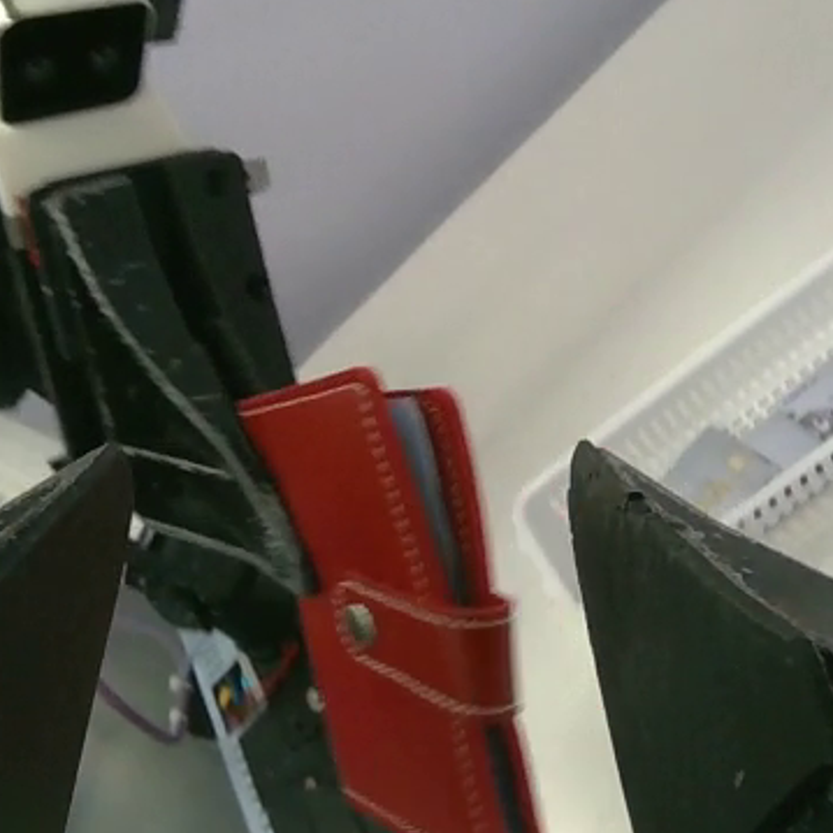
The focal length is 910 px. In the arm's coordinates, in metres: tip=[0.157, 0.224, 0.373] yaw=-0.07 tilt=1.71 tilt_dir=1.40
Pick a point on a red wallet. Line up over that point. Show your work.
Red wallet: at (407, 625)
Spot straight below the gripper: (474, 582)
Offset right in the image ≈ -0.018 m
Offset up in the image ≈ 0.000 m
Image right, in the arm's axes = (cos(yaw), sin(yaw)) = (cos(-0.07), sin(-0.07)) = (0.998, -0.070)
Image up, in the arm's axes = (-sin(yaw), cos(yaw)) = (0.070, 0.998)
Move = offset right × image right + offset up × image up = -0.018 × (0.998, -0.070) + 0.000 × (0.070, 0.998) = (-0.018, 0.001) m
Goal = tip + move = (0.157, 0.224) + (-0.018, 0.001) = (0.139, 0.225) m
Distance to move = √((-0.018)² + 0.001²) = 0.018 m
Lined up before moving (within 0.02 m)? 0.018 < 0.02, so yes
